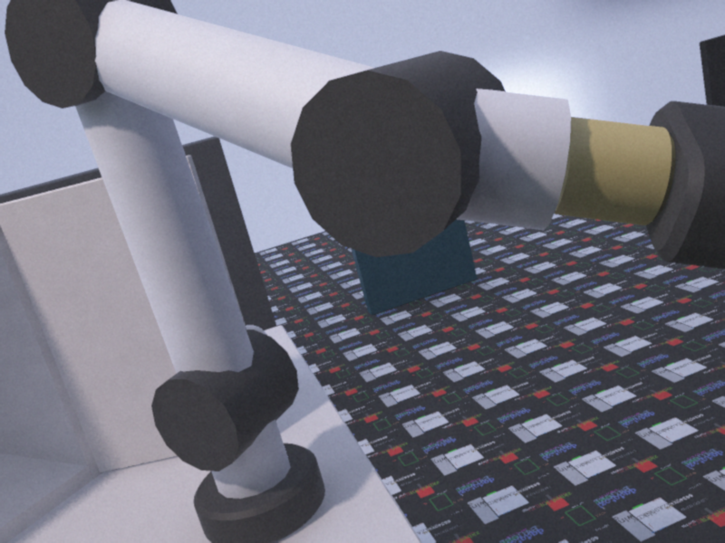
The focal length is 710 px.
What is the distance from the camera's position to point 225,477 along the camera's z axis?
577 millimetres

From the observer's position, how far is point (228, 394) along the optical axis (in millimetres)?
537

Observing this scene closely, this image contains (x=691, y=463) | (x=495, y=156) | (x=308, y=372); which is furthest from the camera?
(x=691, y=463)

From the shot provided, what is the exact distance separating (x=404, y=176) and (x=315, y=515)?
1.247 ft

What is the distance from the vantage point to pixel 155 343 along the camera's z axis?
718mm

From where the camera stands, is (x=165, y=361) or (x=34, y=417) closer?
(x=165, y=361)

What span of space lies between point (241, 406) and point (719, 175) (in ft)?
1.221

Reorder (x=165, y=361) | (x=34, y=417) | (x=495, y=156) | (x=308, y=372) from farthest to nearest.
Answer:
(x=308, y=372) → (x=34, y=417) → (x=165, y=361) → (x=495, y=156)

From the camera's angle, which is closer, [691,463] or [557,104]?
[557,104]

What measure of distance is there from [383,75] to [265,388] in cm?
33.7

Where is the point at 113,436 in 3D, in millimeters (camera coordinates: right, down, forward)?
(-263, 175, 749)

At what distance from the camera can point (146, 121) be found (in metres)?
0.506

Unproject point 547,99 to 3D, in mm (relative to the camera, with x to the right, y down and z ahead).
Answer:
(86, -80, 329)

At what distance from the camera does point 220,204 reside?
2.448m

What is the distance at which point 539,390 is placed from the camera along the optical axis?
2.229 m

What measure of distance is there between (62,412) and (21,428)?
0.098 meters

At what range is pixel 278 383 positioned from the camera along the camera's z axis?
58.2 cm

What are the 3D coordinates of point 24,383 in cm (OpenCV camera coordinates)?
(-36.1, 12.0, 75.6)

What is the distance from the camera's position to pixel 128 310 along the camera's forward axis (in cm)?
70.9

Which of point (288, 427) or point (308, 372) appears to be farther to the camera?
point (308, 372)

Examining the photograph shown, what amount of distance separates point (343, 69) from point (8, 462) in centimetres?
68.8

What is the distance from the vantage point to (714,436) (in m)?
1.781

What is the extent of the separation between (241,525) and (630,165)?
407mm
